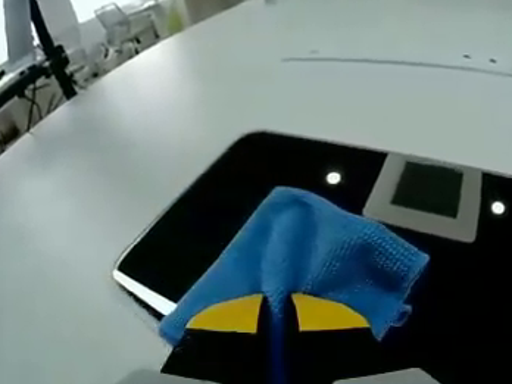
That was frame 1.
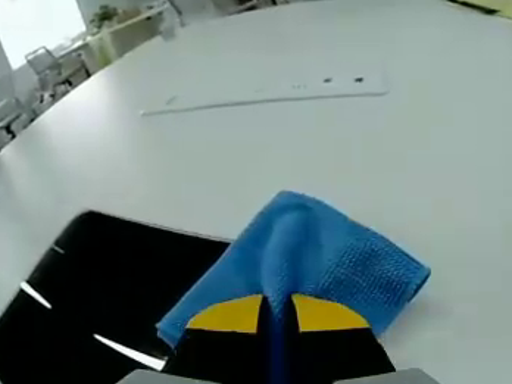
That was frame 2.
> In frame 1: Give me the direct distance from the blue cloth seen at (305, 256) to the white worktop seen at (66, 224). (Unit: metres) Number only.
0.213
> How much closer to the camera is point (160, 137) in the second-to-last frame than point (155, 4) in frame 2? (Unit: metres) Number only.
3.335
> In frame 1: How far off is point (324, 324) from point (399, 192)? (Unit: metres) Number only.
0.104
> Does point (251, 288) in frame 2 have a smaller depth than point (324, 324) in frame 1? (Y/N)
N.
